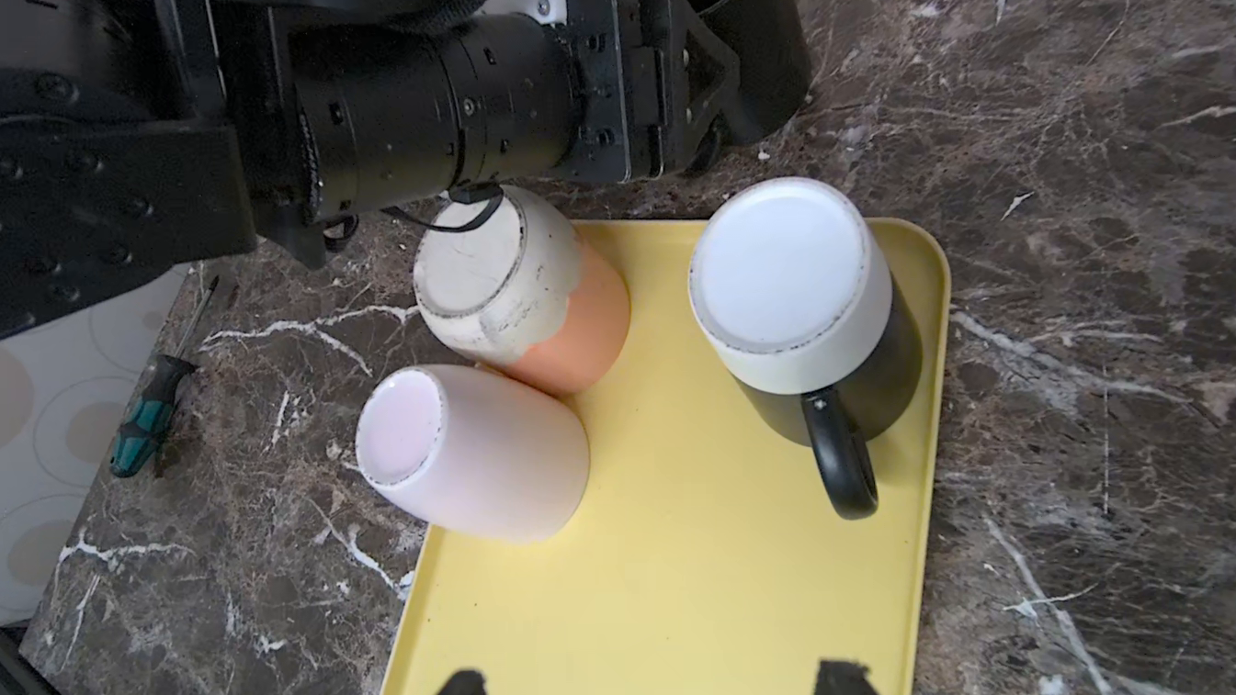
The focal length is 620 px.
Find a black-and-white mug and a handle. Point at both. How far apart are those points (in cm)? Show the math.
Black-and-white mug: at (798, 303), depth ≈ 21.6 cm
Handle: at (841, 453), depth ≈ 23.5 cm
Gap across the image ≈ 5.6 cm
Depth gap = 23.5 - 21.6 = 1.9 cm
Total distance = sqrt(gap across the image^2 + depth gap^2) = sqrt(5.6^2 + 1.9^2) = 5.9 cm
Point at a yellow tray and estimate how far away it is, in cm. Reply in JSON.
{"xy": [645, 633], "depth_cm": 30.7}
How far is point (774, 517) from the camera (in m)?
0.298
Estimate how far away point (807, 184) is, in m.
0.228
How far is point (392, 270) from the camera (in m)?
0.478
